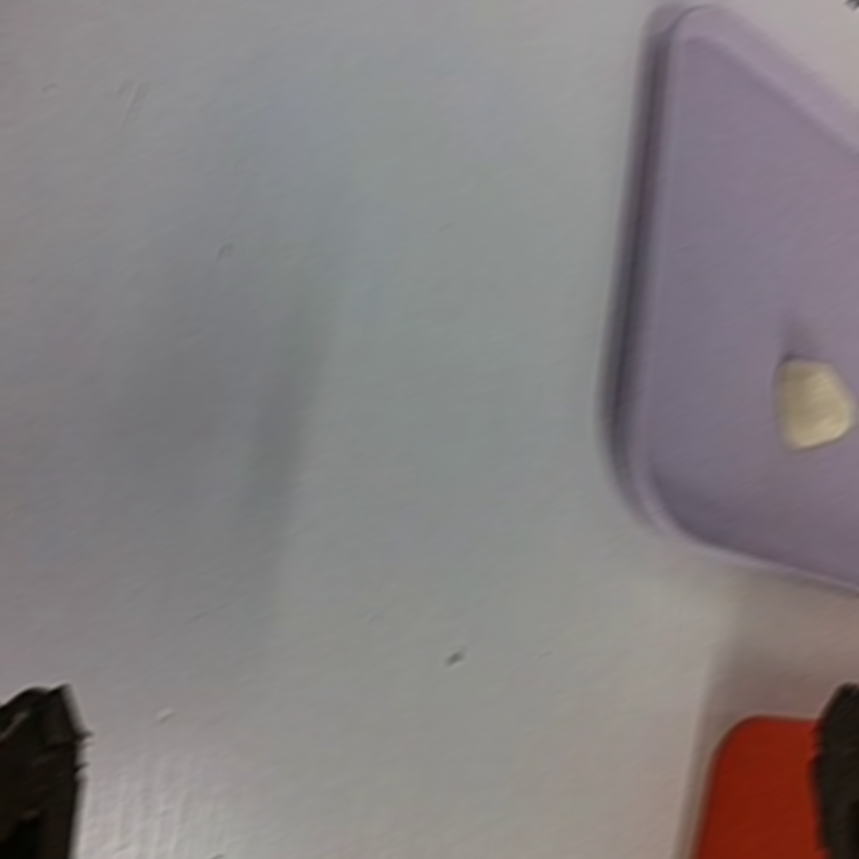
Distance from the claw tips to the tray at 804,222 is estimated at thirty-one centimetres.
